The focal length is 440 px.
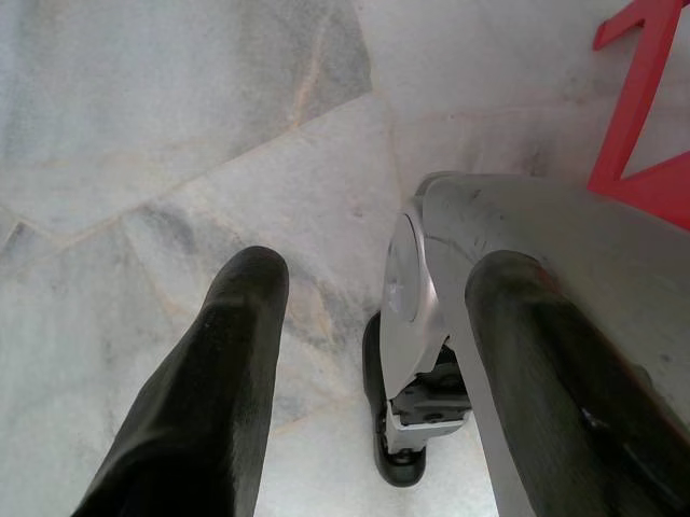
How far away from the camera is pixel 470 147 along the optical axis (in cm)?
55.4

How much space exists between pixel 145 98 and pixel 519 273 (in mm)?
599

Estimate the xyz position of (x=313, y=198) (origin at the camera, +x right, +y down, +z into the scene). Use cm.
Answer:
(-4.7, -7.9, 55.8)

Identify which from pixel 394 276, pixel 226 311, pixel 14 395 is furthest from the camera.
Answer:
pixel 14 395

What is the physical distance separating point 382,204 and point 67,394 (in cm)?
46.7

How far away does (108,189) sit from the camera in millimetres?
562

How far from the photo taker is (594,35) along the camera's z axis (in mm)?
562

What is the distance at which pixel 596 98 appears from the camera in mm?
559

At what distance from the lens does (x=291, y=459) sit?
21.58 inches

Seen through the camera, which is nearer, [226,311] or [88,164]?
[226,311]

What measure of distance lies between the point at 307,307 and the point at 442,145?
267 mm

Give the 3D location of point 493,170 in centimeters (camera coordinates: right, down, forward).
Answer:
(18.1, -11.4, 55.2)

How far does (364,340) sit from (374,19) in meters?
0.410

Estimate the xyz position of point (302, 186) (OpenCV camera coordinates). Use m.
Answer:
(-0.060, -0.094, 0.558)

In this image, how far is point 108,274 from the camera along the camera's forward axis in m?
0.560

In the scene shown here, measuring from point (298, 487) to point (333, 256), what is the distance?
29.2cm

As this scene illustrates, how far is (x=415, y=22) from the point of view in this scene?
55.8 cm

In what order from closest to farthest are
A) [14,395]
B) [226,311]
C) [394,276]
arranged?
[226,311] → [394,276] → [14,395]

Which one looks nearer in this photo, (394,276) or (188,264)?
(394,276)

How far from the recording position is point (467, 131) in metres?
0.554

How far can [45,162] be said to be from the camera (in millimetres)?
563

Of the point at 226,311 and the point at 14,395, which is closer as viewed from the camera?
the point at 226,311

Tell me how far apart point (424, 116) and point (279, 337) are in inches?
20.17
